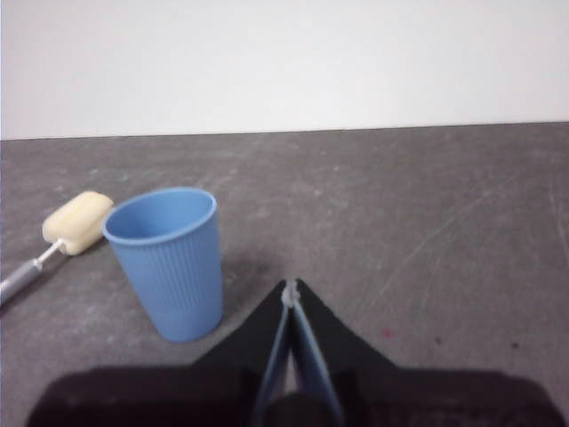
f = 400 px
From the viewpoint of this photo, point (64, 211) is 454 millimetres away.
A string stretched from point (150, 144) to the cup located at (169, 261) would measure 585 millimetres.
Along the optical axis, point (150, 144) is offset behind the cup located at (169, 261) by 526 millimetres.
From the lens, point (111, 132) is about 843 millimetres away.
Point (494, 91) lies at roughly 672 millimetres from the camera.
The front-to-back separation from point (336, 177) back to point (428, 88) is 120 millimetres.
Between point (64, 211) and point (111, 132), the distance is 440 millimetres.
The scene depth at point (524, 126) is 670 millimetres.
